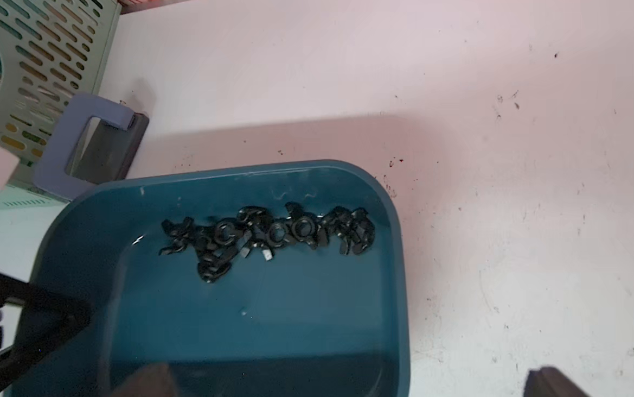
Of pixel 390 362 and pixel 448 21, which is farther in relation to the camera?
pixel 448 21

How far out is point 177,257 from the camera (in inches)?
13.26

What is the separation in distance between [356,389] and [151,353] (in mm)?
172

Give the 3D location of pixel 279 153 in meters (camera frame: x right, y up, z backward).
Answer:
(-0.035, 0.041, -0.359)

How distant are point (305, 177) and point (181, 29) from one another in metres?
0.311

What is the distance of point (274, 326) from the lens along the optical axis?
0.300 meters

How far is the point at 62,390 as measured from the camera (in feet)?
0.944

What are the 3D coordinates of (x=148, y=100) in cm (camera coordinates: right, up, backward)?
(-19.2, 10.7, -44.2)

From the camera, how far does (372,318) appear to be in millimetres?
279

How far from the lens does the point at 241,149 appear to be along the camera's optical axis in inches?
14.80

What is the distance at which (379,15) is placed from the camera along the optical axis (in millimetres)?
370

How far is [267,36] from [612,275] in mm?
384

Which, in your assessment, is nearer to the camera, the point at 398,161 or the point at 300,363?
the point at 300,363

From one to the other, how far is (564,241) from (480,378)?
11.0 centimetres

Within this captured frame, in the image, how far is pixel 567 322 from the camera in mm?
237

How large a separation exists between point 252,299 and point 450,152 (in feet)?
0.663

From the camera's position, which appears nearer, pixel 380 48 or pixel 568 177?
pixel 568 177

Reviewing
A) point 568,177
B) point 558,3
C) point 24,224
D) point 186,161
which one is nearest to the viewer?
point 568,177

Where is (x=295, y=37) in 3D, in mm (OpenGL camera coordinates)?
(-21, 165, -397)

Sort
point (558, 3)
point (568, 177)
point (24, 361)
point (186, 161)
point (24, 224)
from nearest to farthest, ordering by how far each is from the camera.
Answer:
point (24, 361) → point (568, 177) → point (558, 3) → point (186, 161) → point (24, 224)

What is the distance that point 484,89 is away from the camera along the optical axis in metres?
0.307

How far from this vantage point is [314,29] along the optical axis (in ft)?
1.285

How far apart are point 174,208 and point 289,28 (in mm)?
223
